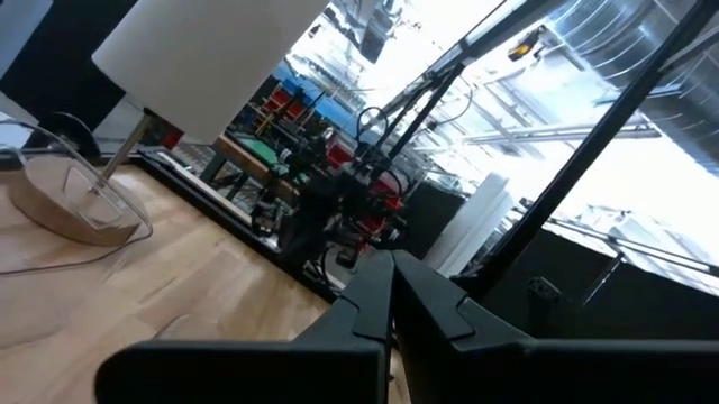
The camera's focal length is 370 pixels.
(1) Order pixel (440, 35) and pixel (233, 138) by distance to the camera: which is closest? Answer in a sentence.
Solution: Looking at pixel (440, 35) and pixel (233, 138), the camera sits closer to pixel (233, 138).
(2) Check whether the distance from the camera to pixel (672, 263) is below 5 feet. Yes or no?
Solution: no
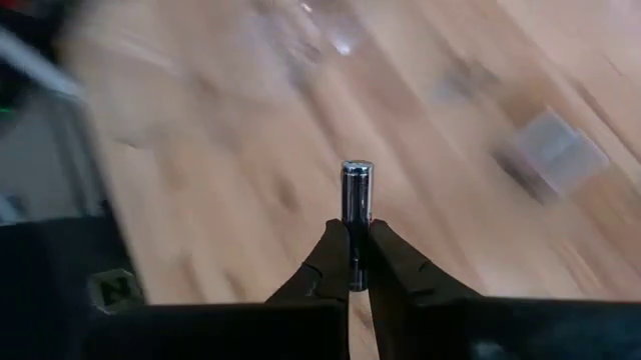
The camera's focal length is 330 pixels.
(3) Order pixel (380, 122) and pixel (489, 152) by distance to the camera: which is closest? Answer in a sentence.
Solution: Looking at pixel (380, 122) and pixel (489, 152), the camera sits closer to pixel (489, 152).
(4) Check whether the distance from the camera to pixel (584, 283) is below 1 foot. Yes or no?
Solution: yes
